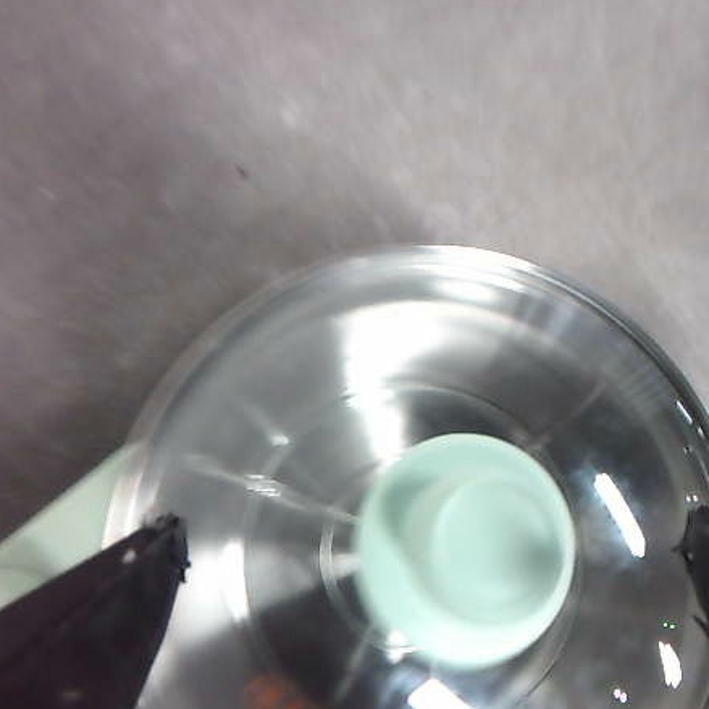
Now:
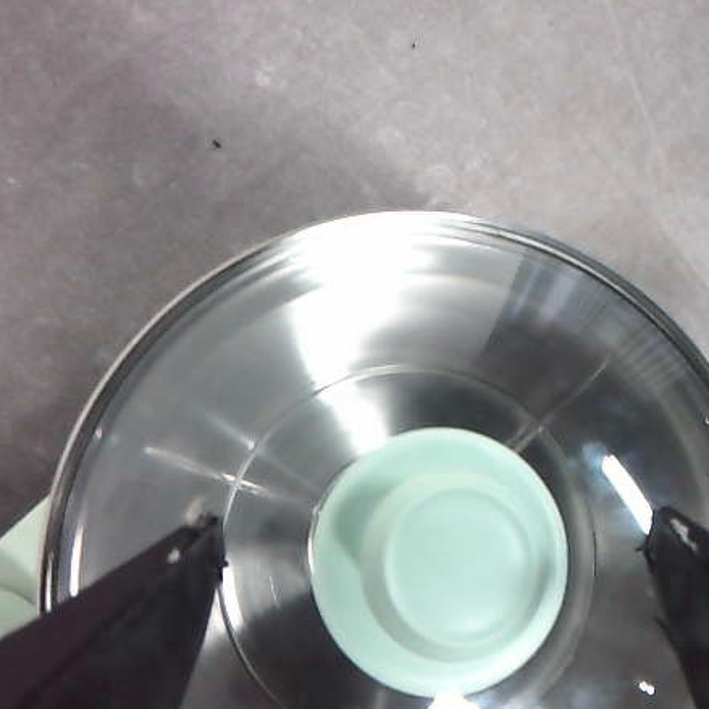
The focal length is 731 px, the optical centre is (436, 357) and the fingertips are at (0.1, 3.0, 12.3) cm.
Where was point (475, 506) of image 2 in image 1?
[509, 497]
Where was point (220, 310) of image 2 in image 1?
[275, 324]
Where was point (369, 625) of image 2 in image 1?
[409, 599]
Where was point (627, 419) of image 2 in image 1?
[617, 440]
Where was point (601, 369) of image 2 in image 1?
[597, 393]
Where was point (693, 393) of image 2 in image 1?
[679, 419]
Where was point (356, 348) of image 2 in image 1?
[379, 364]
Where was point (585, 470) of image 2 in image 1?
[577, 483]
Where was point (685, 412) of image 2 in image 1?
[671, 436]
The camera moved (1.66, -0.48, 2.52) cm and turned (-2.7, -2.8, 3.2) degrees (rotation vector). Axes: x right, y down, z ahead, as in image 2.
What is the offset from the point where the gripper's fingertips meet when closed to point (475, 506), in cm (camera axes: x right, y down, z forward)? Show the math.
In image 1: (509, 497)
Lens distortion: small
Corrected for the turn = (509, 497) rotated by (2.7, 2.8, -3.2) degrees = (551, 457)
Shift in x = 551 - 475 = 76 px
Pixels from centre = 551 - 436 = 115 px
Depth = (focal length * move right - pixels from centre * move ahead) / shift = (731 * 1.66 - 115 * 2.52) / 76 = (1213.46 - 289.8) / 76 = 923.66 / 76 = 12.2 cm
Right of the camera = (x - centre x) * depth / focal length = (475 - 436) * 12.2 / 731 = 0.7 cm
Down from the camera = (y - centre y) * depth / focal length = (506 - 357) * 12.2 / 731 = 2.5 cm
Offset = (right, down, depth) - fingertips = (0.7, 2.5, 12.2) - (0.1, 3.0, 12.3) = (0.6, -0.5, -0.1) cm
Between the fingers? yes
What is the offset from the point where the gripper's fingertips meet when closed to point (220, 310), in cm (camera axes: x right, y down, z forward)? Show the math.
In image 1: (275, 324)
Lens distortion: small
Corrected for the turn = (275, 324) rotated by (2.7, 2.8, -3.2) degrees = (309, 298)
Shift in x = 309 - 220 = 89 px
Pixels from centre = 309 - 436 = -127 px
Depth = (focal length * move right - pixels from centre * move ahead) / shift = (731 * 1.66 - (-127) * 2.52) / 89 = (1213.46 - (-320.04)) / 89 = 1533.5 / 89 = 17.2 cm
Right of the camera = (x - centre x) * depth / focal length = (220 - 436) * 17.2 / 731 = -5.1 cm
Down from the camera = (y - centre y) * depth / focal length = (310 - 357) * 17.2 / 731 = -1.1 cm
Offset = (right, down, depth) - fingertips = (-5.1, -1.1, 17.2) - (0.1, 3.0, 12.3) = (-5.2, -4.1, 4.9) cm
Between the fingers? no
